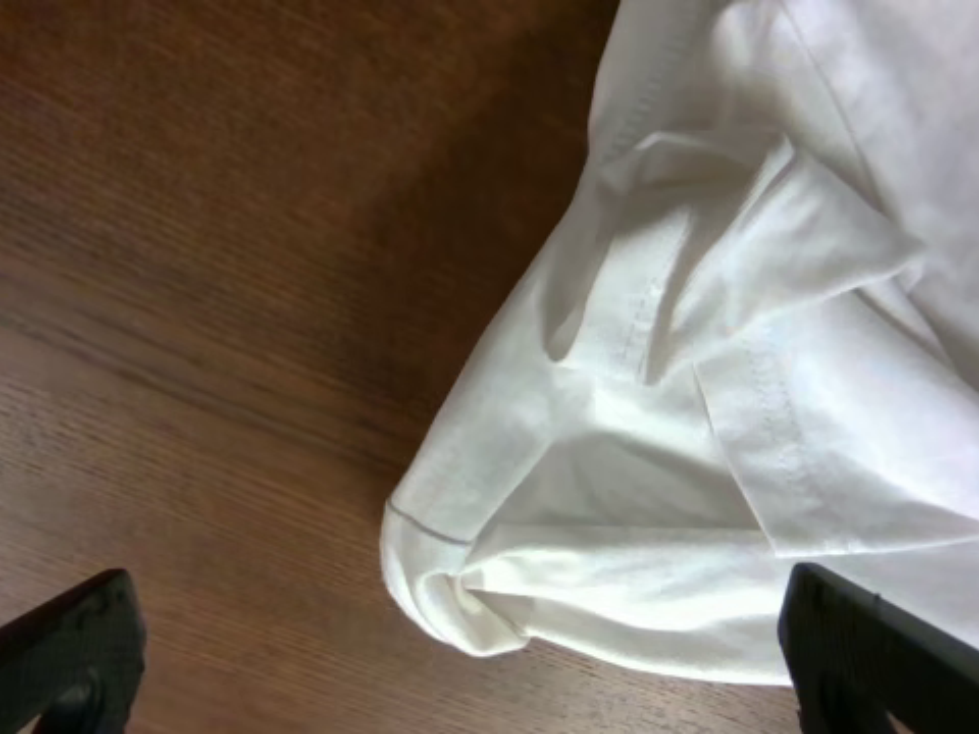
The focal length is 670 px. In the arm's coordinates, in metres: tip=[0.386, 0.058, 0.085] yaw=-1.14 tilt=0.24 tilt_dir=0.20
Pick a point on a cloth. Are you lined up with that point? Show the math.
Cloth: pixel (788, 378)
Where the gripper would land: (449, 444)
Error right in the picture ≈ 0.086 m
Error up in the picture ≈ 0.014 m
Picture right, in the arm's axes = (cos(yaw), sin(yaw)) = (cos(-1.14), sin(-1.14)) = (0.418, -0.909)
Picture up, in the arm's axes = (-sin(yaw), cos(yaw)) = (0.909, 0.418)
Move = error right × picture right + error up × picture up = 0.086 × (0.418, -0.909) + 0.014 × (0.909, 0.418) = (0.049, -0.072) m
Target = tip + move = (0.386, 0.058) + (0.049, -0.072) = (0.435, -0.014) m
Distance to move = √(0.049² + (-0.072)²) = 0.087 m
Lined up (within 0.02 m)? 0.087 ≥ 0.02, so no
